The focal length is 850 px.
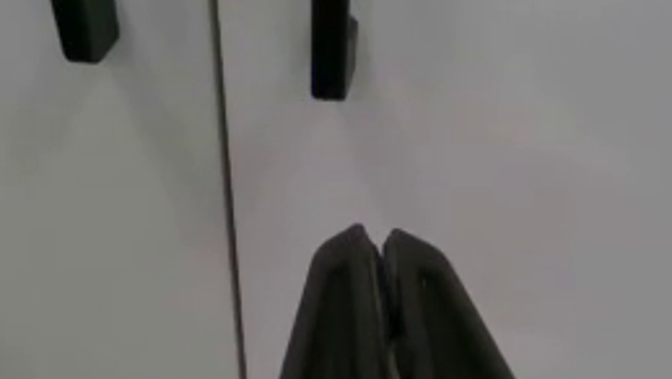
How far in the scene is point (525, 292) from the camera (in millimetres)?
298

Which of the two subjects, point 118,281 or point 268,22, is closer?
point 268,22

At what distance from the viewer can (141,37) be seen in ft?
0.838

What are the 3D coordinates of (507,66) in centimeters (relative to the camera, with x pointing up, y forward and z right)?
(3.3, 23.7, 4.7)

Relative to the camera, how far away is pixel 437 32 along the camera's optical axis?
0.232 metres

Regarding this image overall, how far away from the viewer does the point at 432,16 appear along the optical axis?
22.9 centimetres

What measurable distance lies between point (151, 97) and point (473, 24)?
10.5cm

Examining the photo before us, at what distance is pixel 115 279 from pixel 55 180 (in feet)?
0.177

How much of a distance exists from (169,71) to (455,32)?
89 mm

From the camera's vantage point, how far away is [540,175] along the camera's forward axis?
261 millimetres

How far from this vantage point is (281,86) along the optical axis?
0.827 ft

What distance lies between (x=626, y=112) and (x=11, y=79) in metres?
0.190

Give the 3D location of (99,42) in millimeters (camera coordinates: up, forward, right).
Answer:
(41, 241, -67)

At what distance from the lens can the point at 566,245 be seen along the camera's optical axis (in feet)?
0.919

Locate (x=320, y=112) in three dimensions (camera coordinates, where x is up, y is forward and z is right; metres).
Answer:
(0.022, 0.256, -0.005)

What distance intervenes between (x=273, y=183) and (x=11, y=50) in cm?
9.2

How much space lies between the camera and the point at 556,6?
22.3 cm

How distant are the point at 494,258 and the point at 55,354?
0.706 ft

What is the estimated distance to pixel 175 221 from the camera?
31.0 cm
